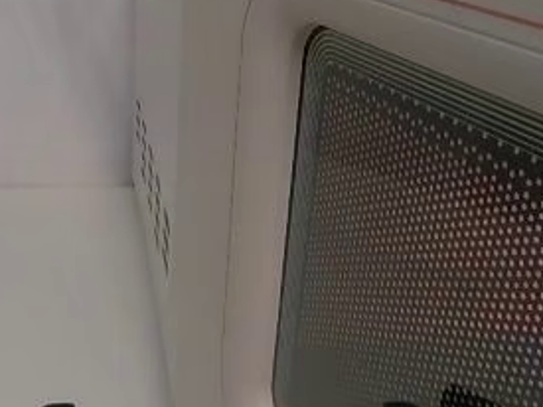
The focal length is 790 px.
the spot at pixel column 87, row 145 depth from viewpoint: 0.554 m.
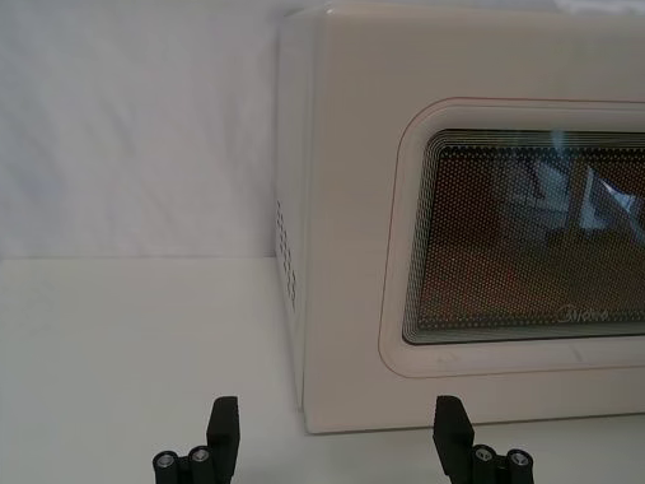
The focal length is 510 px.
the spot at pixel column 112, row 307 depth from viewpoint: 0.452 m.
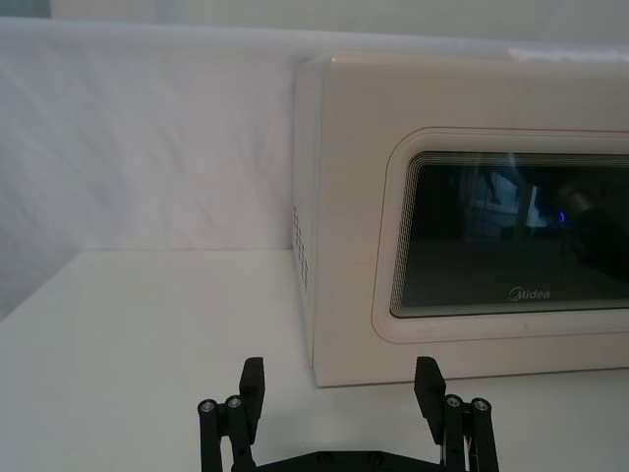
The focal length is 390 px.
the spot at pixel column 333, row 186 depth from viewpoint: 0.224 m.
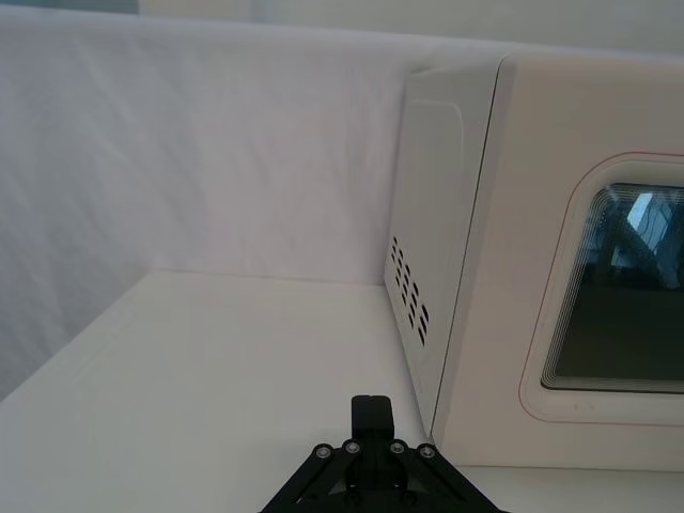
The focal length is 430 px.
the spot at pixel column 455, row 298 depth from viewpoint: 0.220 m.
